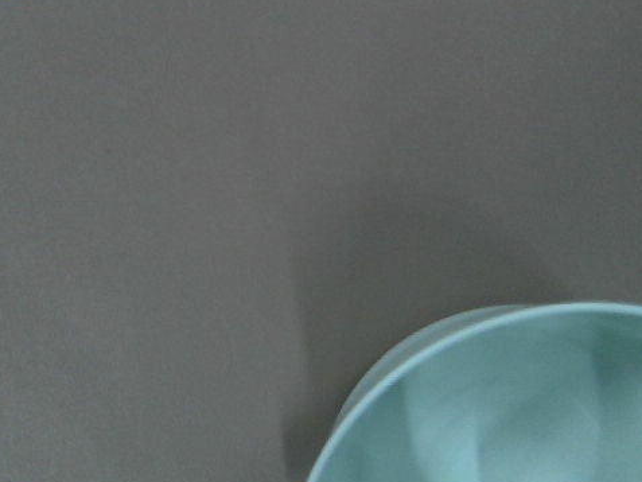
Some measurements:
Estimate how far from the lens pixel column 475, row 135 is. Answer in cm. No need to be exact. 17
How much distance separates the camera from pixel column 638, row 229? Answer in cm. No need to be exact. 18
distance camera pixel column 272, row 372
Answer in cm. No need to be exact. 18
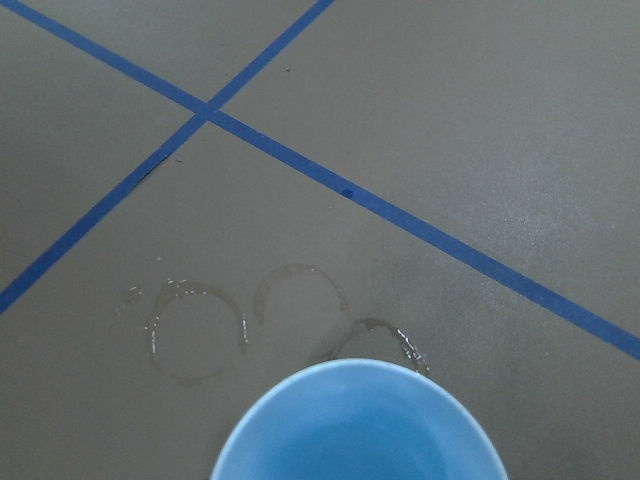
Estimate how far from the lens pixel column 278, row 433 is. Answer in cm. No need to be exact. 16
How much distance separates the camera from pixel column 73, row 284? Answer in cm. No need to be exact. 23
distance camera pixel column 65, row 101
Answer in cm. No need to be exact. 29
